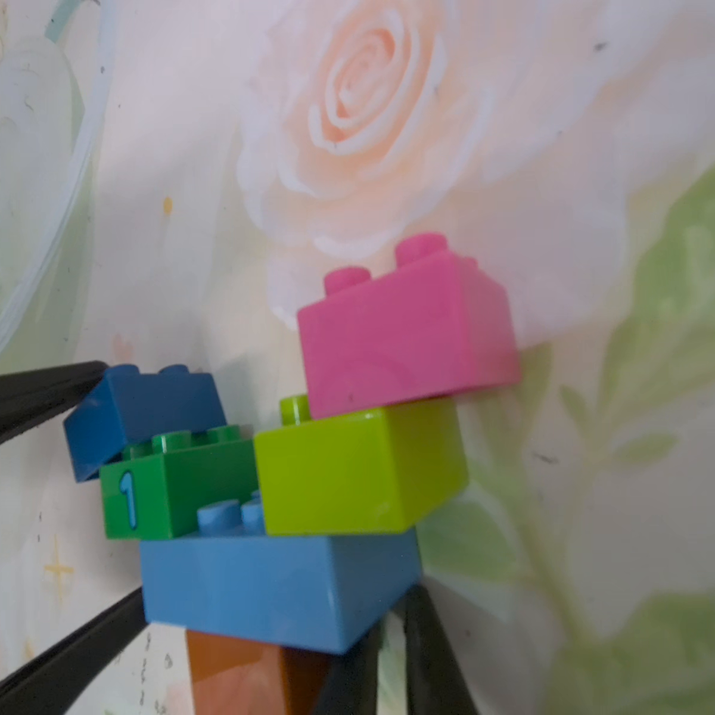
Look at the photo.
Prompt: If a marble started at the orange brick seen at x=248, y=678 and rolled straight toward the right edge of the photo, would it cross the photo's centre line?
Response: yes

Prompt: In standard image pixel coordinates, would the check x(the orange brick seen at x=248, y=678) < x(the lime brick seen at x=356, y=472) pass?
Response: yes

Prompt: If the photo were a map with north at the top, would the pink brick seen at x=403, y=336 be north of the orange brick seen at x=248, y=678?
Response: yes

